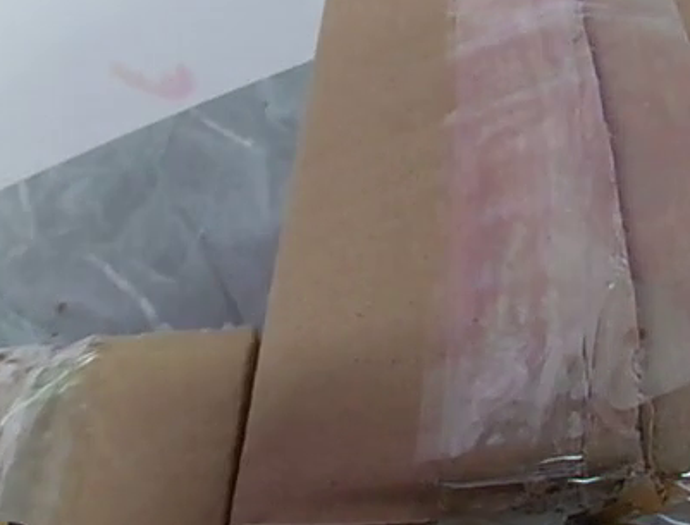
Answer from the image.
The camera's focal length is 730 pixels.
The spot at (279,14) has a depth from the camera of 0.445 m.
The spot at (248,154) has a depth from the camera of 0.447 m.
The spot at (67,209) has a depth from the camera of 0.528 m.
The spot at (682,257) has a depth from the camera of 0.093 m.
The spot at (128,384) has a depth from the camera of 0.135 m.
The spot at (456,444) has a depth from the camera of 0.098 m.
